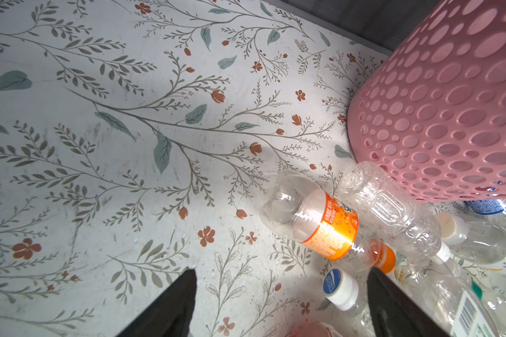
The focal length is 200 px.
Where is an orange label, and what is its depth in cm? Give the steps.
Location: (332, 239)
Opposite edges: (322, 255), (345, 206)
Span in the image = √((345 - 322)² + (255 - 206)²) = 54 px
True span ≈ 5.1 cm
Depth = focal length × true span / span in the image = 200 × 5.1 / 54 = 18.9 cm
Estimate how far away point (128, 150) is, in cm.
19.1
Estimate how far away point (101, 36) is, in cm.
20.7
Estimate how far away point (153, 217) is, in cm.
18.5
